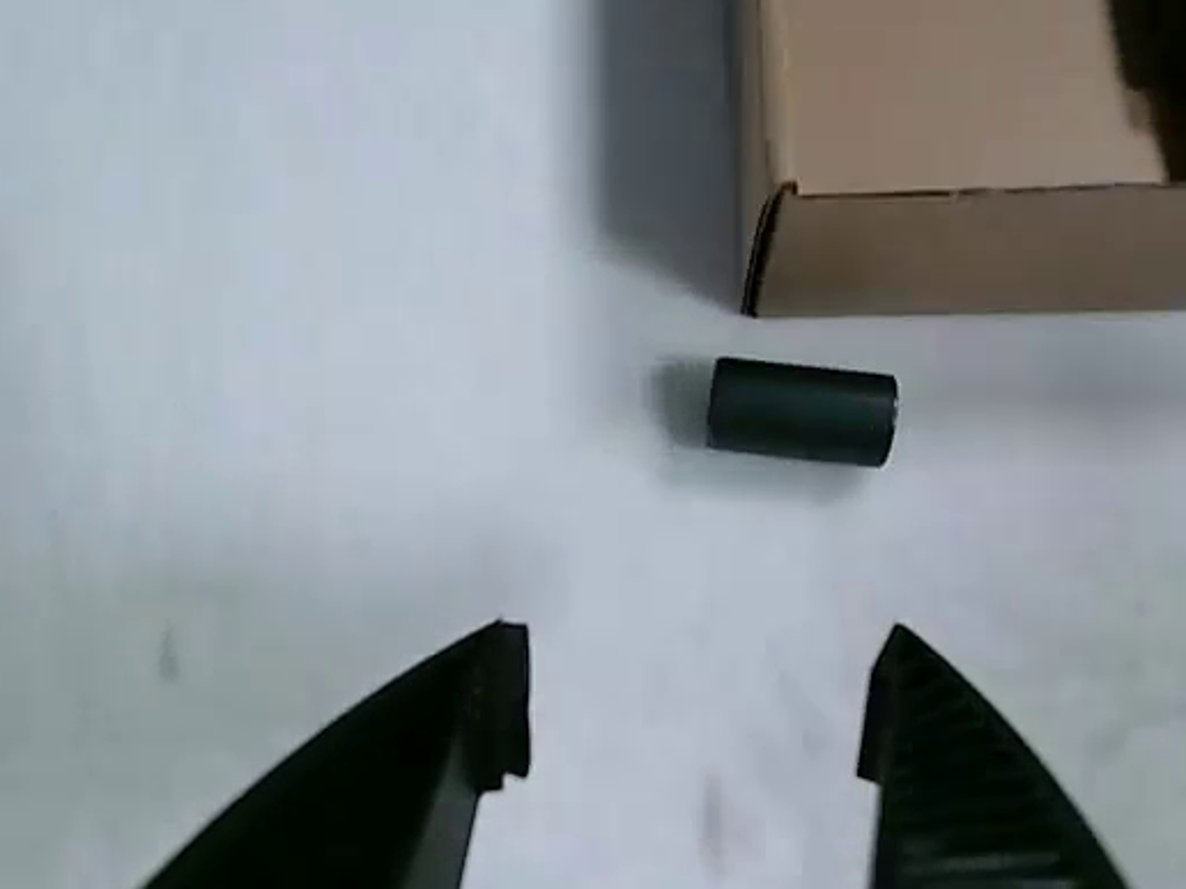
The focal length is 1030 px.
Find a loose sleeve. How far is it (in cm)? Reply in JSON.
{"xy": [801, 410], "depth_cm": 19.8}
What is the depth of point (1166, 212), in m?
0.179
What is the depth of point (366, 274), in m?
0.224
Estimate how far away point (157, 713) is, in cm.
20.0
